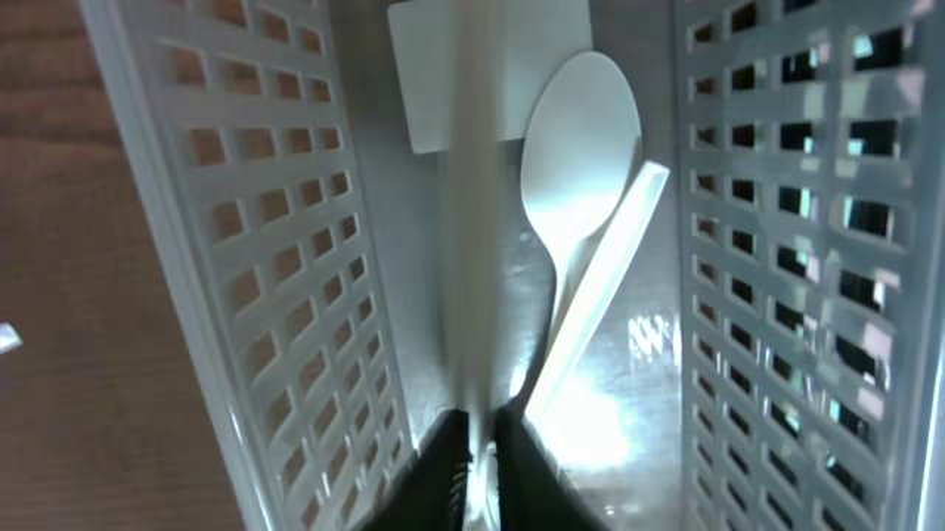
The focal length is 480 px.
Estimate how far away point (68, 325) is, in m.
0.181
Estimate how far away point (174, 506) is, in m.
0.202
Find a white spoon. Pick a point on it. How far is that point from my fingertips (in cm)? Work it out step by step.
Where the fingertips would meet: pixel (471, 435), depth ~ 9.5 cm
White spoon: pixel (582, 137), depth ~ 14.7 cm
Forward = object depth - fingertip depth = 14.7 - 9.5 = 5.2 cm
Right of the fingertips ~ 3.3 cm
Down from the fingertips ~ -7.3 cm
Distance = sqrt(forward**2 + right**2 + down**2) = sqrt(5.2**2 + 3.3**2 + (-7.3)**2) = 9.6 cm
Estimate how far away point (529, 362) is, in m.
0.174
